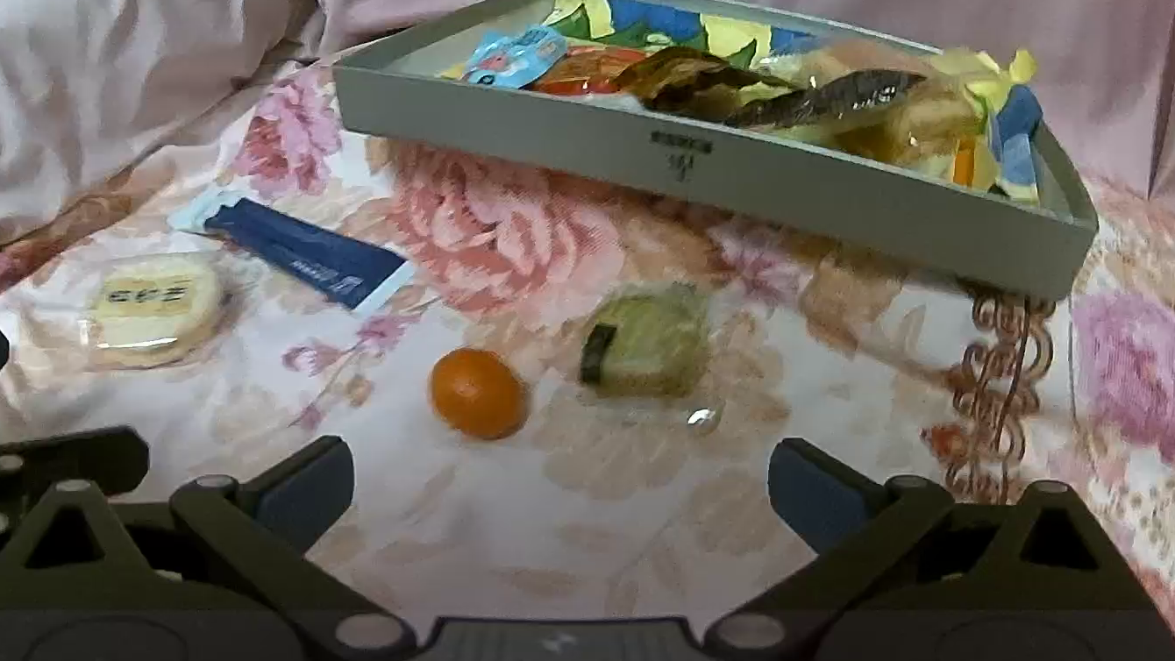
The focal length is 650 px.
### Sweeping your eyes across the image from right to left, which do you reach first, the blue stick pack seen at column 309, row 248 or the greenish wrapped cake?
the greenish wrapped cake

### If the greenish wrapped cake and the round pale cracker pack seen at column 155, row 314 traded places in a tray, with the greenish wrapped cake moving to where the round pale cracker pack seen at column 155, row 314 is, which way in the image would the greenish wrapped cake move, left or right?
left

